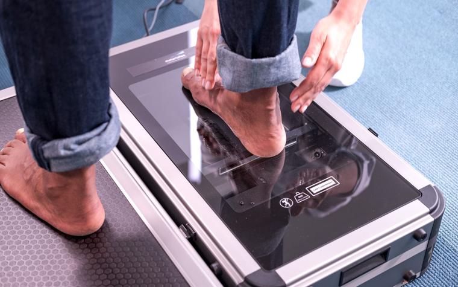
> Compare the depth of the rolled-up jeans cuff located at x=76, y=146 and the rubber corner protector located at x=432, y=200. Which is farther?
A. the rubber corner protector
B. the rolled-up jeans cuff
A. the rubber corner protector
